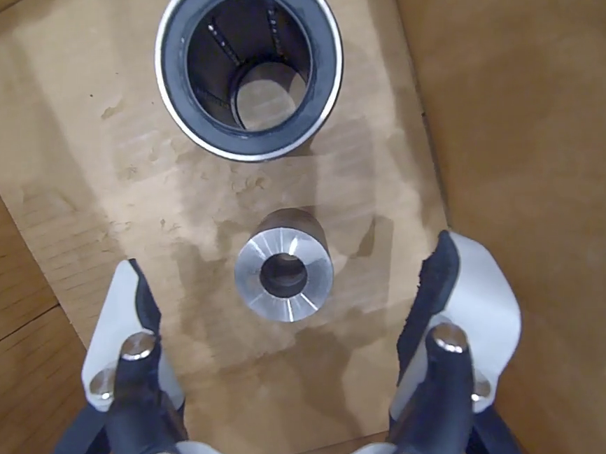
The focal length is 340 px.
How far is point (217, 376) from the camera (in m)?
0.195
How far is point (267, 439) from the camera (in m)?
0.206
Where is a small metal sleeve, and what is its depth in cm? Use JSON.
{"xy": [285, 274], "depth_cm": 13.5}
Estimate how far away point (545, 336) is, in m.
0.113
